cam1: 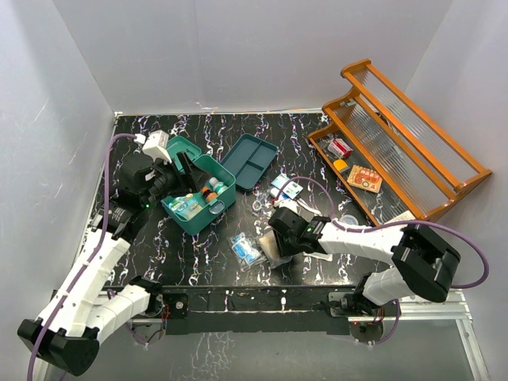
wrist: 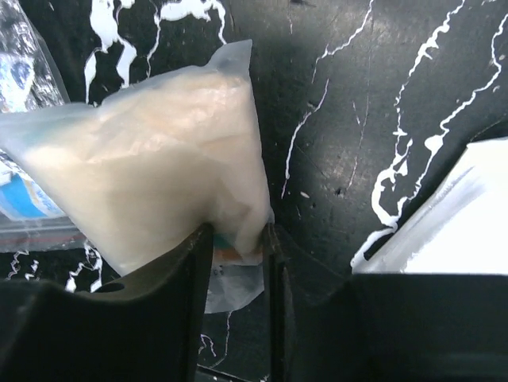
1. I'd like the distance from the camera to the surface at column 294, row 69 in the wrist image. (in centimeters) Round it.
12 cm
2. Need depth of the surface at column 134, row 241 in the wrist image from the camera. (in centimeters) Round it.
13 cm
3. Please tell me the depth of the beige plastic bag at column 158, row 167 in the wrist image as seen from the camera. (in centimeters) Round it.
11 cm
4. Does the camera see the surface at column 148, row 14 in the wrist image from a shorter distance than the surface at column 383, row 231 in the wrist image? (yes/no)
yes
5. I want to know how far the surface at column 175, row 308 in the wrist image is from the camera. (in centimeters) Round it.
7 cm
